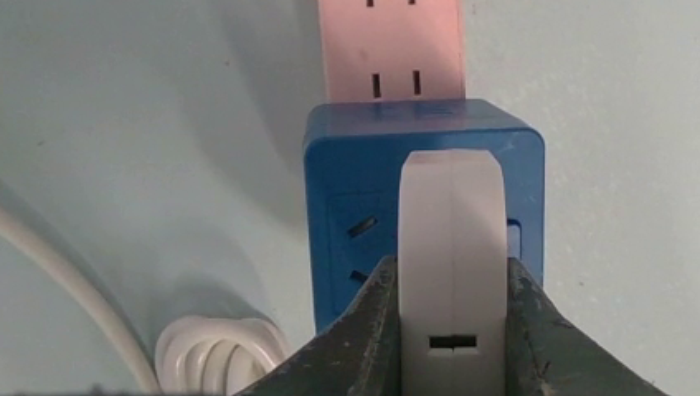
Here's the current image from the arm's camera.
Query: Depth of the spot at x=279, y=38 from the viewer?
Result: 247 millimeters.
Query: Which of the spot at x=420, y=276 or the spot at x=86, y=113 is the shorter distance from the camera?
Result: The spot at x=420, y=276.
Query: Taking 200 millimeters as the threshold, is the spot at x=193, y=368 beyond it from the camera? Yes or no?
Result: Yes.
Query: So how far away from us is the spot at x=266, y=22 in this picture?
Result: 245 millimeters.
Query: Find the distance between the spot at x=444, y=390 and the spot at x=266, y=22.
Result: 166 millimeters.
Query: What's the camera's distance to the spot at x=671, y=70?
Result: 257 millimeters.
